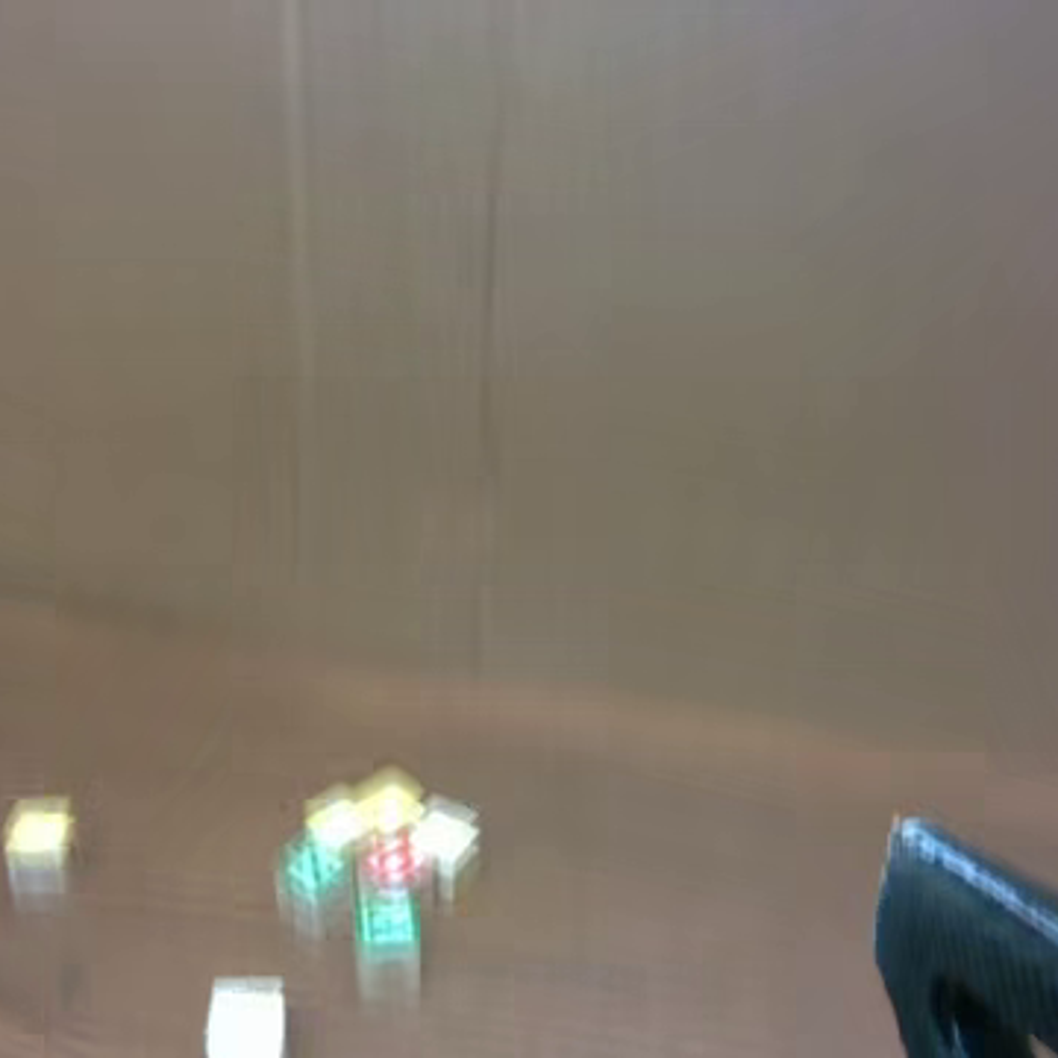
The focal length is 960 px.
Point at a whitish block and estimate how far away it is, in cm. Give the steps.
Pixel: (248, 997)
Opposite edges: (210, 1018), (283, 1018)
Size in pixels = 283 - 210 = 73 px
Actual size: about 3.2 cm
Depth = focal length * actual size / size in pixels = 960 * 3.2 / 73 = 42.1 cm
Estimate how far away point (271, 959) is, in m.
0.485
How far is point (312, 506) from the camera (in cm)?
74.3
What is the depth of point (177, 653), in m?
0.786
